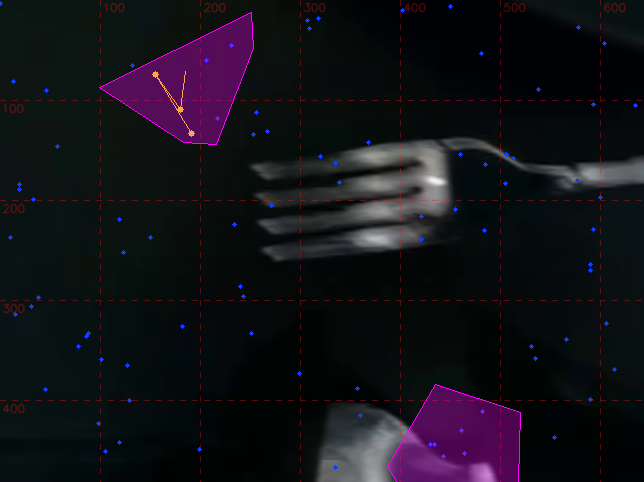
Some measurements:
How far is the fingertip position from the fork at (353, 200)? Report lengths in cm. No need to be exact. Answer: 3
